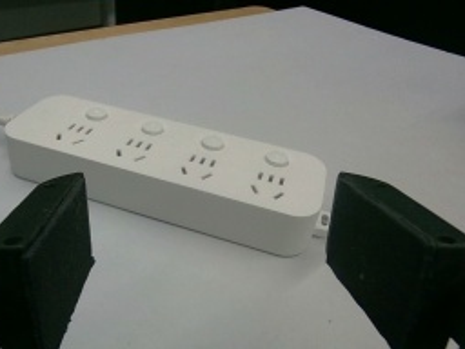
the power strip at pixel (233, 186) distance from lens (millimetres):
225
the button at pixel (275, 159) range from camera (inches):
9.7
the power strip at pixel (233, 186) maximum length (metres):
0.199
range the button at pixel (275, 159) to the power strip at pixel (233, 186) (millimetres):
40
